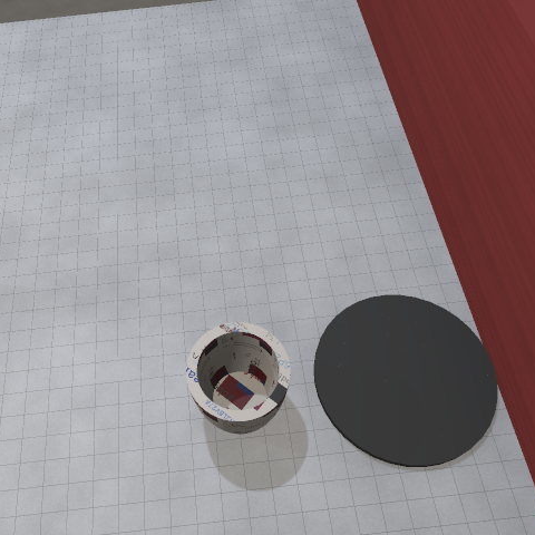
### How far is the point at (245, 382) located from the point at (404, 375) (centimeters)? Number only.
8.1

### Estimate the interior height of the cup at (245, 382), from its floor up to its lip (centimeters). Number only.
3.9

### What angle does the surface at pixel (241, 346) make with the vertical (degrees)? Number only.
5

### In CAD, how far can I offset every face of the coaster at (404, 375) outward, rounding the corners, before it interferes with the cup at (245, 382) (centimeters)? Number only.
2.0

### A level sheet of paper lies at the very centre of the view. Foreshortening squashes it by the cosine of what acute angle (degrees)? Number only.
31

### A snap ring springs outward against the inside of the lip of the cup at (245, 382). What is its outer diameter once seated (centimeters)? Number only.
3.7

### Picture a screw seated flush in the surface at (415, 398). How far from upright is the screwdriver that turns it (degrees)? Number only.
0

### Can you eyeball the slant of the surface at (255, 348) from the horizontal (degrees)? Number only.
86

